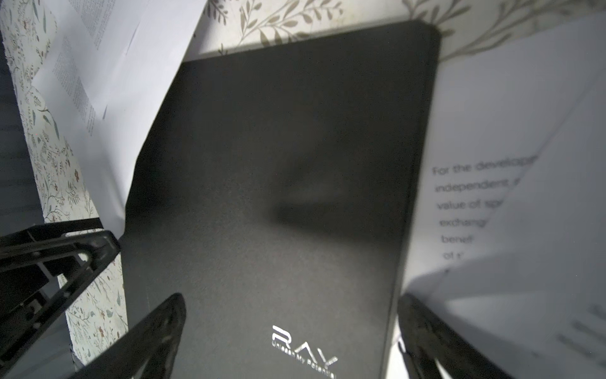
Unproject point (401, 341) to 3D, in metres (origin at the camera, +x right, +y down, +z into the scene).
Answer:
(0.051, 0.068, 0.098)

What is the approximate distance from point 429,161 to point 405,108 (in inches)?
0.85

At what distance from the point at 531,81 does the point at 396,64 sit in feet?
0.134

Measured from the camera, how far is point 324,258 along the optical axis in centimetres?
11.4

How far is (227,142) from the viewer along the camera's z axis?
13.5 centimetres

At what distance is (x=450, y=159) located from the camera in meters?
0.080

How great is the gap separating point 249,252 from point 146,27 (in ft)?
0.512

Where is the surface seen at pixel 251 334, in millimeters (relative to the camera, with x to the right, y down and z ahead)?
(-29, 99, 150)

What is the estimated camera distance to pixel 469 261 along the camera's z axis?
0.081 meters

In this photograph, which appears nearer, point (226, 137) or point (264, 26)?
point (264, 26)

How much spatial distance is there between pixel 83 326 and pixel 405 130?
637 mm

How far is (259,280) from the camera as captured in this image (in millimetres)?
139

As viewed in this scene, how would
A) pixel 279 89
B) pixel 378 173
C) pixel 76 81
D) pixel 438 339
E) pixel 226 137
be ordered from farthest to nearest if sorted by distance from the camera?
pixel 76 81 > pixel 226 137 > pixel 279 89 > pixel 378 173 > pixel 438 339

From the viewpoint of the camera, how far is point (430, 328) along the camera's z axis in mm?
76

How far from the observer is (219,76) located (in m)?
0.132

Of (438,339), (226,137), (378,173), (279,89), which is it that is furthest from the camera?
(226,137)

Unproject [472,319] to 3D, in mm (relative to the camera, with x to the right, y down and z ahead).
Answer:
(70, 49, 83)

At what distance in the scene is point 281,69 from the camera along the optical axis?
0.111 metres

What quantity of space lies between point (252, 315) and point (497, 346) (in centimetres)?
12.7

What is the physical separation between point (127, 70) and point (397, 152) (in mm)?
188

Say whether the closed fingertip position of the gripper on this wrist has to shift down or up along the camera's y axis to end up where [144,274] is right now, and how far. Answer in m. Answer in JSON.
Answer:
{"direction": "down", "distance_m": 0.036}

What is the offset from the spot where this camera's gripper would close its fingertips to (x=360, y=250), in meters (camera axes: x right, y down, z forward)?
(0.034, -0.021, 0.009)

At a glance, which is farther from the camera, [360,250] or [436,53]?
[360,250]

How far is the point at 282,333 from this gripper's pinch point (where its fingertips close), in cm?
5.7

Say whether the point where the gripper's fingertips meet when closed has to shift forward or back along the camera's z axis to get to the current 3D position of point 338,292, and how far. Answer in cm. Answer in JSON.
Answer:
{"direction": "forward", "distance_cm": 1.8}

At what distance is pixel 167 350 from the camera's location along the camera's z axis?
0.080 meters
